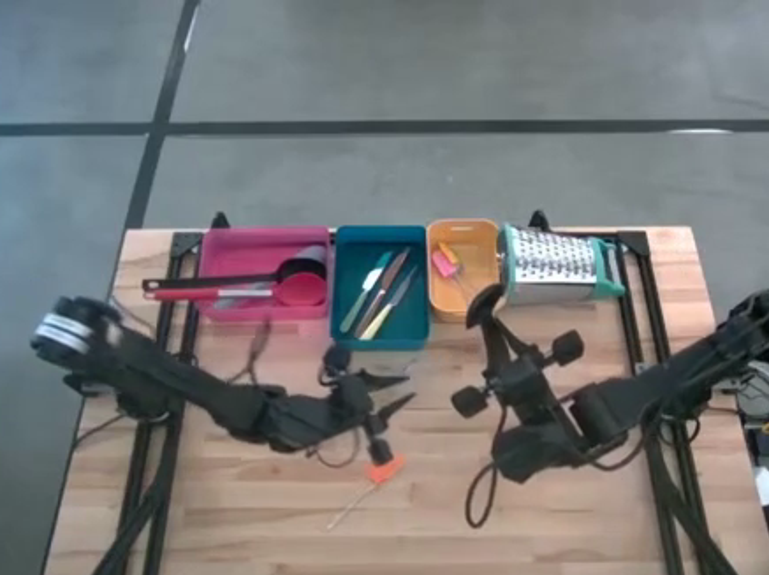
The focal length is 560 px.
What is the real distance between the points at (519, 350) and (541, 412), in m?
0.084
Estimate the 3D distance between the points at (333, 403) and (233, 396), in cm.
13.4
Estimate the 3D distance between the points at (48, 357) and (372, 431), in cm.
41.6
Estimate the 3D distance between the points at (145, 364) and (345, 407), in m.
0.256
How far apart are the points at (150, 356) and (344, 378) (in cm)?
24.3
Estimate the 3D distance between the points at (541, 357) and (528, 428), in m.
0.120
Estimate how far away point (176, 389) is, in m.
0.705
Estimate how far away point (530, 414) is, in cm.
71.1
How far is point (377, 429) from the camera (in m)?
0.794
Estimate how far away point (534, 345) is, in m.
0.733
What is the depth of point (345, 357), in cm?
81.2
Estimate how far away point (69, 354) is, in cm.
67.9
